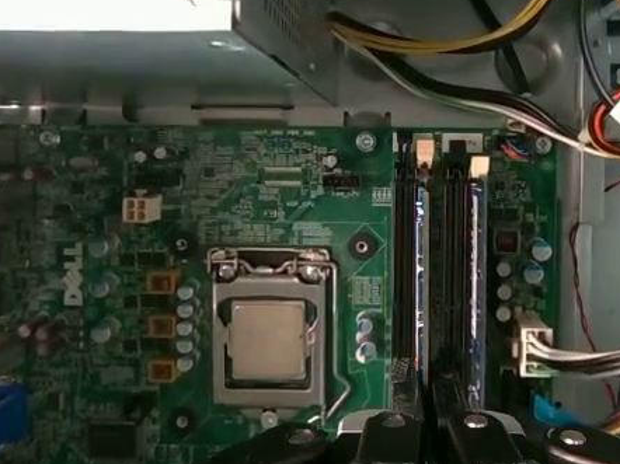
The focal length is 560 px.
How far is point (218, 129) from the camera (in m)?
0.232
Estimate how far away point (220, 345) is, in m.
0.228
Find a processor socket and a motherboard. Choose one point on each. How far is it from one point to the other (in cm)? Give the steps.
Processor socket: pixel (267, 337), depth ~ 22.7 cm
Motherboard: pixel (153, 201), depth ~ 22.7 cm
Offset across the image ~ 7.3 cm
Depth offset = 22.7 - 22.7 = 0.0 cm
Distance = sqrt(offset across the image**2 + depth offset**2) = sqrt(7.3**2 + 0.0**2) = 7.3 cm
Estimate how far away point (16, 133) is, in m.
0.231
